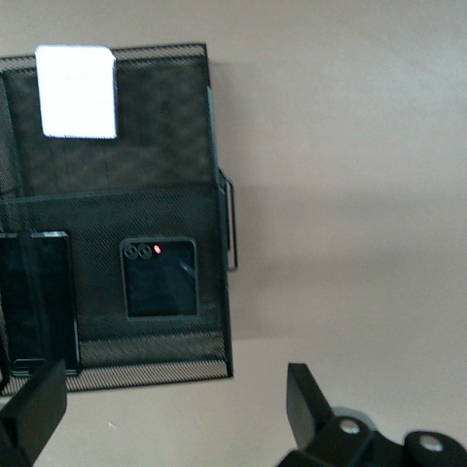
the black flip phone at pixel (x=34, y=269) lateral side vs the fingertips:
Left
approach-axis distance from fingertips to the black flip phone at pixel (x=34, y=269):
7.9 inches
